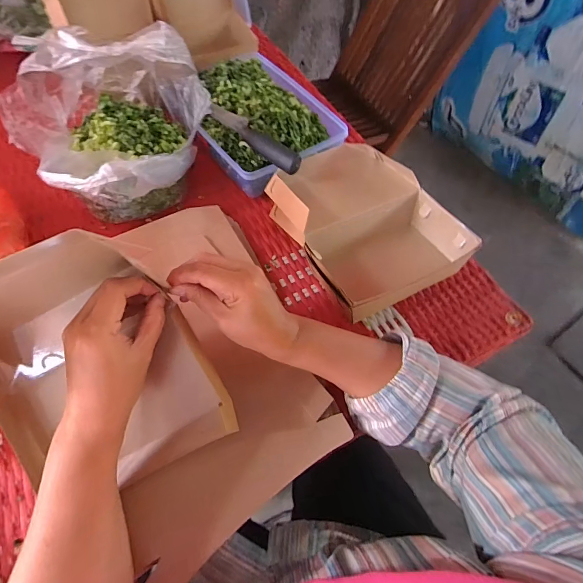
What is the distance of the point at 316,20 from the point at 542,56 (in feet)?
2.652

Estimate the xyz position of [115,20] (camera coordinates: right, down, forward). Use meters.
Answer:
(-0.263, -0.405, 0.538)

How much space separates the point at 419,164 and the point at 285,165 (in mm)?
1574

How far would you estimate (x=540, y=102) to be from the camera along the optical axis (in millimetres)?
1318

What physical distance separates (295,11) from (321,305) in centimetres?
133.7

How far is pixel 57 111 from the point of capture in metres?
0.469

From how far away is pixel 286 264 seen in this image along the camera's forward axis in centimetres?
49.1

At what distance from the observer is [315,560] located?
358mm

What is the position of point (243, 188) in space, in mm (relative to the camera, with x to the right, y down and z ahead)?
(-72, -153, 537)

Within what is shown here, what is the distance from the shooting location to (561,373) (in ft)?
4.180

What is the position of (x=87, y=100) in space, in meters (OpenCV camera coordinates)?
(-0.316, -0.294, 0.556)

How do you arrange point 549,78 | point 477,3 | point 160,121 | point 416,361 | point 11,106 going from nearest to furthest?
point 416,361 → point 11,106 → point 160,121 → point 477,3 → point 549,78

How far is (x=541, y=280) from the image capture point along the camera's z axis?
1.478 m

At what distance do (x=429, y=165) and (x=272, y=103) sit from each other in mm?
1493

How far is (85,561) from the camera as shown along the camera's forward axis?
263 mm

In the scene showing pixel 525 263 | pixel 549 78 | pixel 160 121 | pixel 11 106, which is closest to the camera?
pixel 11 106

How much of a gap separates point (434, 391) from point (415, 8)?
1.179m

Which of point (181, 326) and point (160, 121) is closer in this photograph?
point (181, 326)

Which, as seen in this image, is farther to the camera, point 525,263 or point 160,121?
point 525,263

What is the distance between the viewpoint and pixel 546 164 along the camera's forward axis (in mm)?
1457

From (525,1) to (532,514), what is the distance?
1.562 m

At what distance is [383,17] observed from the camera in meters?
1.134

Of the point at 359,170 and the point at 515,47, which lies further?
the point at 515,47
